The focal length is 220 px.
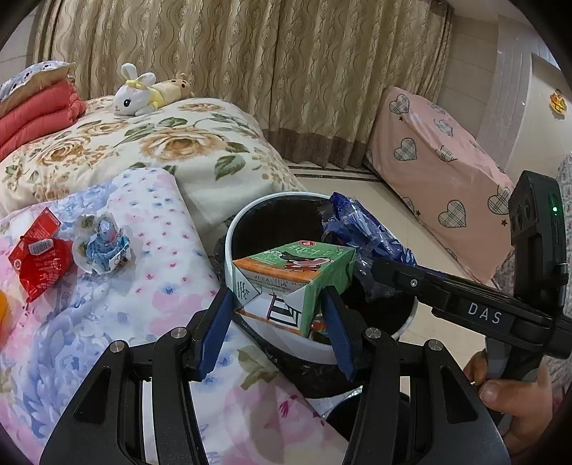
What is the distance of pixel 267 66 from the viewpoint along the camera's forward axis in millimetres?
1087

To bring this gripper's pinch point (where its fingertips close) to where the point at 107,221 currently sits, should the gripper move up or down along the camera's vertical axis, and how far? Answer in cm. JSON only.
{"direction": "up", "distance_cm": 5.0}

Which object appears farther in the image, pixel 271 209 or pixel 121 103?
pixel 121 103

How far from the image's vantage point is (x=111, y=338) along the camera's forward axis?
5.21 inches

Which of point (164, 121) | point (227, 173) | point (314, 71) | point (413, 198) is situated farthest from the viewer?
point (413, 198)

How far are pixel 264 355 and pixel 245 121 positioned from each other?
69.6cm

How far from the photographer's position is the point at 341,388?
0.14 metres

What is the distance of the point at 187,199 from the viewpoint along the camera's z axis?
1.251ft

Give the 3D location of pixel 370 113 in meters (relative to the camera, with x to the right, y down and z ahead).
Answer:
(0.763, -0.968, 1.451)

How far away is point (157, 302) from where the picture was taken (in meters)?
0.17

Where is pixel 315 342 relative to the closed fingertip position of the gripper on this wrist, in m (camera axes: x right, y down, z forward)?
(0.027, 0.036, 0.002)

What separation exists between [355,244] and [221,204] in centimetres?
28.4

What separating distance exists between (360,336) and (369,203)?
1.49m

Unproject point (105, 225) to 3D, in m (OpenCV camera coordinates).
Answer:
(-0.171, -0.010, 0.175)

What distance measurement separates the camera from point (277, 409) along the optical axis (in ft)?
0.40

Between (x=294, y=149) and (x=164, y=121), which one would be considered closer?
(x=164, y=121)

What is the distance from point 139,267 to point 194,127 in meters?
0.39

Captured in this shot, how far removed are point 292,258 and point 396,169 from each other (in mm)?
1665

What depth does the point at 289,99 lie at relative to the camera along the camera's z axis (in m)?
1.31

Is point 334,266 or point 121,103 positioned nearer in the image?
point 334,266

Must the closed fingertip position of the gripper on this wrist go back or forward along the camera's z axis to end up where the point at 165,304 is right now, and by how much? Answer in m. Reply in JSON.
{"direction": "forward", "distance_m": 0.038}

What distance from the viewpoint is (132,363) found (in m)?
0.06

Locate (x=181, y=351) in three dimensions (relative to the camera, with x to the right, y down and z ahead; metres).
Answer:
(-0.035, 0.043, 0.068)

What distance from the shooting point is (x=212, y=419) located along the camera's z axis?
0.11 meters

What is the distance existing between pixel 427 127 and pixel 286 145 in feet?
3.54

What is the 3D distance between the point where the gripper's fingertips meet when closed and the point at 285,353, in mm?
59

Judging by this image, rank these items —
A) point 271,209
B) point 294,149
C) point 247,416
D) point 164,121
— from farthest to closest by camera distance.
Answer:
point 294,149 > point 164,121 > point 271,209 > point 247,416
